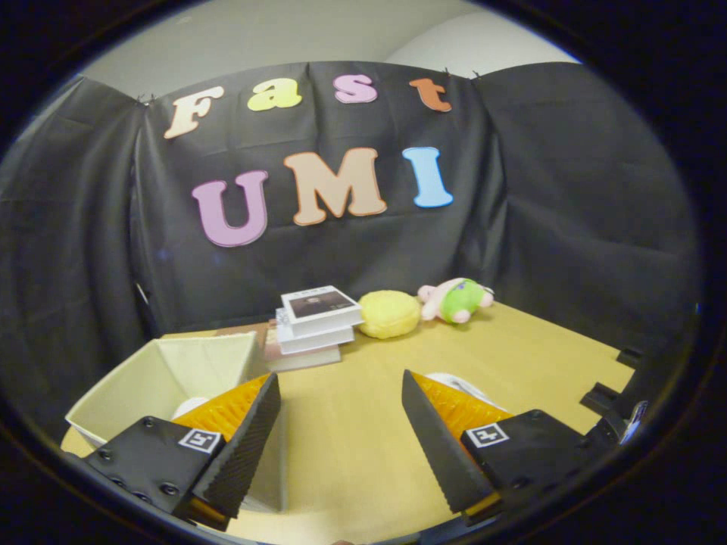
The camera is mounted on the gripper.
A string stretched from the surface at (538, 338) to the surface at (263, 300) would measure 960 millimetres.
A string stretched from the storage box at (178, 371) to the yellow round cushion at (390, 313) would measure 488 millimetres.
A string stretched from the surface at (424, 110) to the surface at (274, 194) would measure 877 millimetres.
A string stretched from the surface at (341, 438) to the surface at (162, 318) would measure 979 millimetres.
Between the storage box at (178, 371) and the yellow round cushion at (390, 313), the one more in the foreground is the storage box.
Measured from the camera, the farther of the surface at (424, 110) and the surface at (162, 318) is the surface at (424, 110).
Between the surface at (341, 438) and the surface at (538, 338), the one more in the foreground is the surface at (341, 438).
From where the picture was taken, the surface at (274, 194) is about 892 millimetres away.
